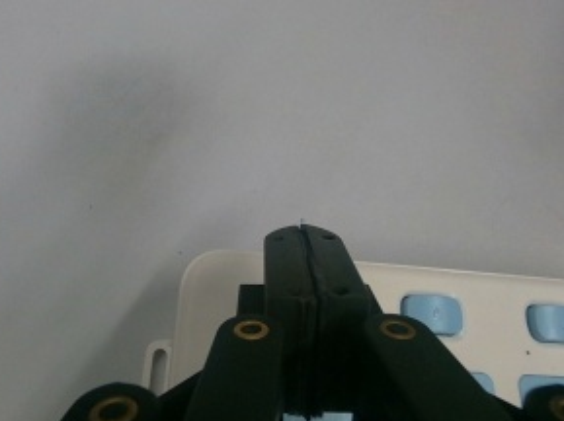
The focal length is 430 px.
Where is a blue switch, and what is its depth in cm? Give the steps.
Location: (557, 324)
Edges: (557, 305), (557, 342)
Size in pixels = 342 − 305 = 37 px
Real size ≈ 1.2 cm
Depth = focal length × real size / size in pixels = 430 × 1.2 / 37 = 13.9 cm
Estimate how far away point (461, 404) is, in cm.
5.3
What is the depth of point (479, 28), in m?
0.224
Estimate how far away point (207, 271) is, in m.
0.124
